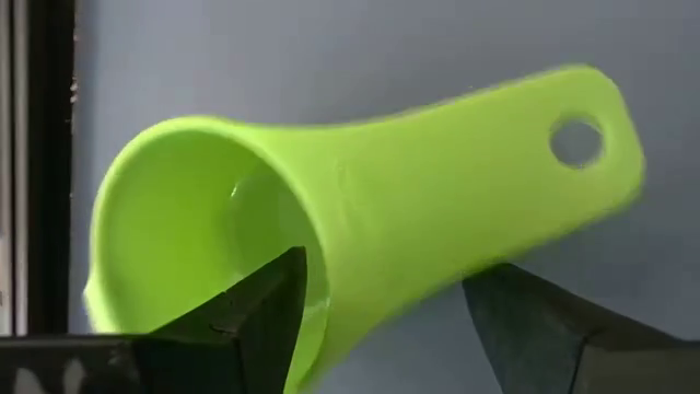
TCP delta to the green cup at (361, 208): 0.8cm to the left, then 3.0cm up, then 3.2cm back
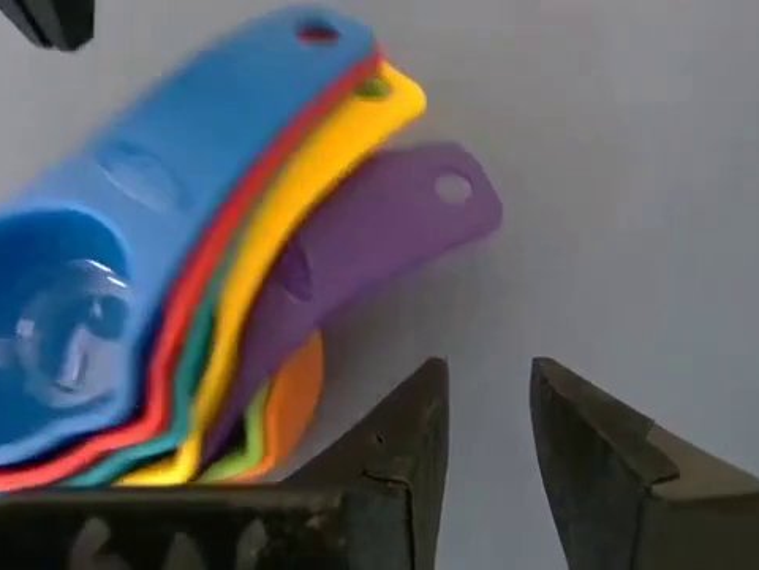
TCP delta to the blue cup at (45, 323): 8.8cm to the left, then 1.5cm up, then 0.6cm back
